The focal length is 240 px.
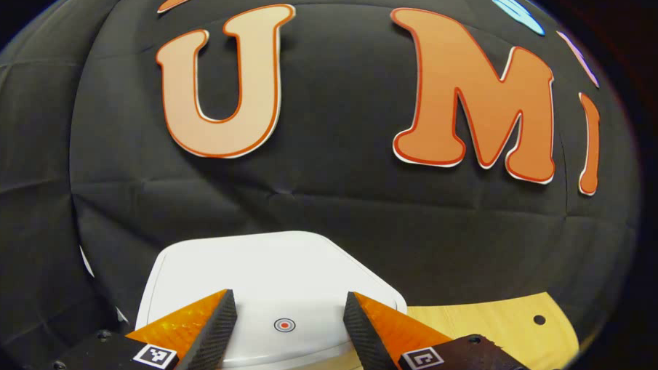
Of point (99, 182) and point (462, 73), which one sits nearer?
point (462, 73)

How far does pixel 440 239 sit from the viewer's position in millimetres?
348

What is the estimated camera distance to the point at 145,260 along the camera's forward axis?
17.66 inches

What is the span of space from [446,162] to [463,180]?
45 mm

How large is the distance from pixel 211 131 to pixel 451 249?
0.47m

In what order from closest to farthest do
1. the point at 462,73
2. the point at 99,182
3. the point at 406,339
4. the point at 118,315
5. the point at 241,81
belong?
the point at 406,339 → the point at 462,73 → the point at 241,81 → the point at 99,182 → the point at 118,315

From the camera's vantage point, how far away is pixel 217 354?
0.08 m

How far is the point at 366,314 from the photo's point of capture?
0.11 m

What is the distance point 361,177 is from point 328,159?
2.17 inches

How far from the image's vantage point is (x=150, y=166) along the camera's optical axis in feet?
1.24

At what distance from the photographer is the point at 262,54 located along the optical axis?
28.4 cm

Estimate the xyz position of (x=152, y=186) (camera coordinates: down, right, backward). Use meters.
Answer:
(-0.005, -0.367, -0.386)

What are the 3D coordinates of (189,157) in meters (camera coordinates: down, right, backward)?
(-0.063, -0.251, -0.367)

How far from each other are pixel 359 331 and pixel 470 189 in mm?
296

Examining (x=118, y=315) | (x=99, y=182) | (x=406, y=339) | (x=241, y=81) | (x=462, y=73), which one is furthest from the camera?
(x=118, y=315)

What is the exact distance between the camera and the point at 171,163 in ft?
1.23

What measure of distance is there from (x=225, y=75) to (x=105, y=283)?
33.17 inches

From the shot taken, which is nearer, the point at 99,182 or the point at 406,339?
the point at 406,339

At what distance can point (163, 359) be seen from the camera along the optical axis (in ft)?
0.15

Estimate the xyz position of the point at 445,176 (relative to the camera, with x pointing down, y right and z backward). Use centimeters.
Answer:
(-1.8, 17.0, -31.0)

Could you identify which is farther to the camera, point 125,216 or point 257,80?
point 125,216

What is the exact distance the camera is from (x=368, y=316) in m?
0.11

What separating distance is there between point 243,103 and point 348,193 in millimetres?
221
